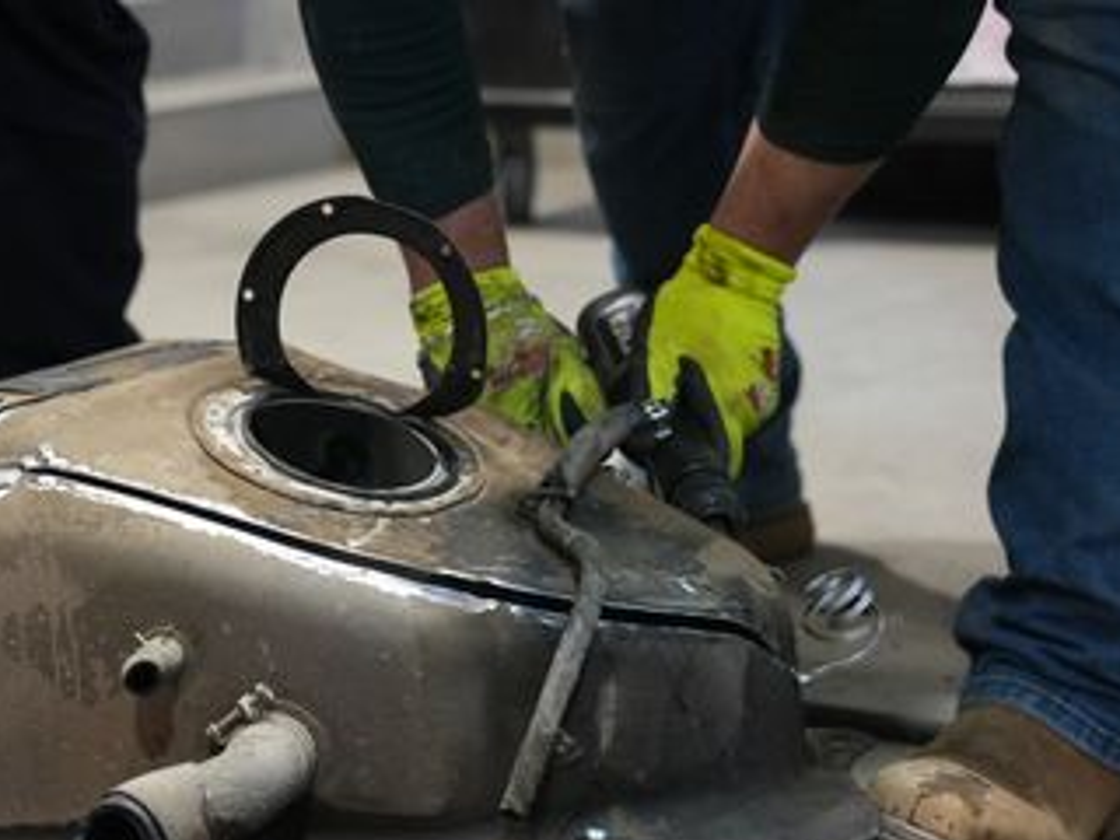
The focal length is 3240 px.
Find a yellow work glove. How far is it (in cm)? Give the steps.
Pixel: (722, 334)
Endpoints: (715, 229), (729, 474)
Apparent size = √((729 − 715)² + (474 − 229)²) = 245 px
Actual size ≈ 18.5 cm
Depth = focal length × actual size / apparent size = 3240 × 18.5 / 245 = 244.7 cm
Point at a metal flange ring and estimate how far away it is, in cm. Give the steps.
Pixel: (337, 225)
Endpoints: (246, 264), (484, 327)
Apparent size = √((484 − 246)² + (327 − 264)²) = 246 px
Actual size ≈ 16.2 cm
Depth = focal length × actual size / apparent size = 3240 × 16.2 / 246 = 213.4 cm
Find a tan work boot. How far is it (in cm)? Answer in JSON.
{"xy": [1002, 813], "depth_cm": 215.9}
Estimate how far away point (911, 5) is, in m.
2.346
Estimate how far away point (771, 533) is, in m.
2.930
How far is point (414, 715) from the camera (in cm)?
197.6
